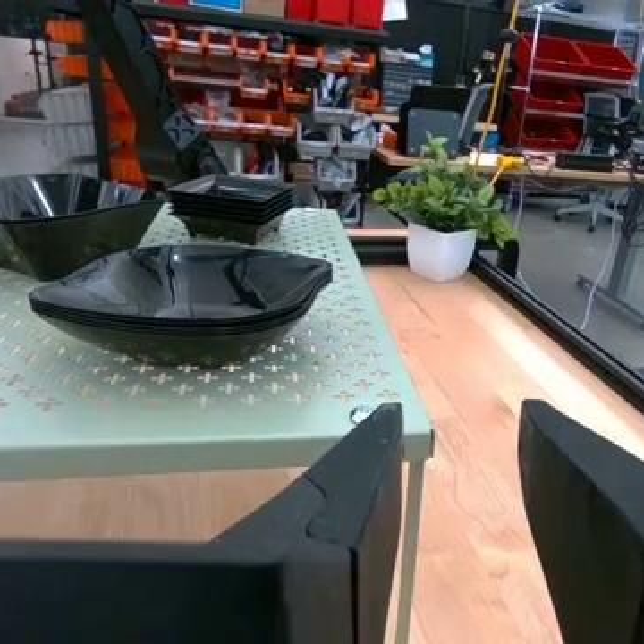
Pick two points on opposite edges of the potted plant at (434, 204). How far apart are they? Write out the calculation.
True size ~ 13.6 cm
Endpoints: (410, 170), (471, 254)
Apparent size = sqrt((471 - 410)**2 + (254 - 170)**2) = 104 px
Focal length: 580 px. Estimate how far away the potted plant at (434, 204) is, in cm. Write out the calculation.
Distance from the camera = focal length * true size / apparent size = 580 * 13.6 / 104 = 75.8 cm
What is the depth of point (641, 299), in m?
3.377
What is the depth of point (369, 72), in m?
2.344
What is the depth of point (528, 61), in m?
3.990
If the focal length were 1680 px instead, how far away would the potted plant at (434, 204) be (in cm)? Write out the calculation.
Distance from the camera = focal length * true size / apparent size = 1680 * 13.6 / 104 = 219.7 cm
